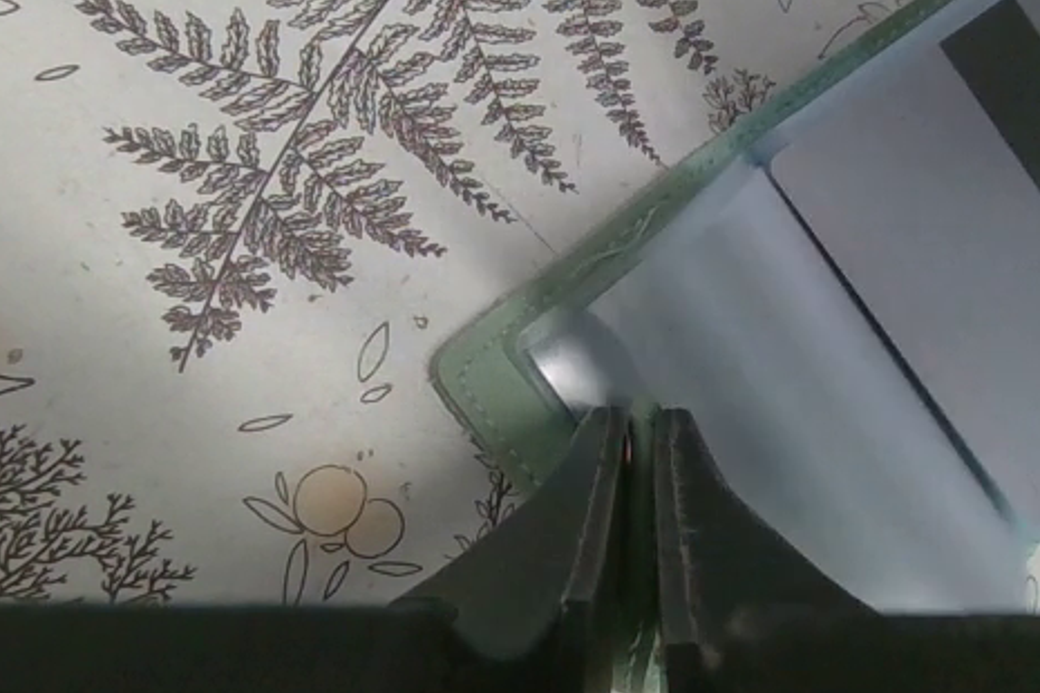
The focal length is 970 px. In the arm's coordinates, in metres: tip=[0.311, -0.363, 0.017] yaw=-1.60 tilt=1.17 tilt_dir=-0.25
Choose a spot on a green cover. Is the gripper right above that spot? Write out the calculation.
Green cover: at (495, 394)
Going straight down, the gripper lands at: (616, 432)
Offset right in the image ~ -0.020 m
Offset up in the image ~ 0.004 m
Image right, in the arm's axes = (cos(yaw), sin(yaw)) = (cos(-1.60), sin(-1.60)) = (-0.029, -1.000)
Image up, in the arm's axes = (-sin(yaw), cos(yaw)) = (1.000, -0.029)
Move = offset right * image right + offset up * image up = -0.020 * (-0.029, -1.000) + 0.004 * (1.000, -0.029) = (0.005, 0.020) m
New position = tip + move = (0.311, -0.363) + (0.005, 0.020) = (0.316, -0.343) m
Length of the move = sqrt(0.005**2 + 0.020**2) = 0.021 m
Lined up (within 0.02 m)? 0.021 >= 0.02, so no
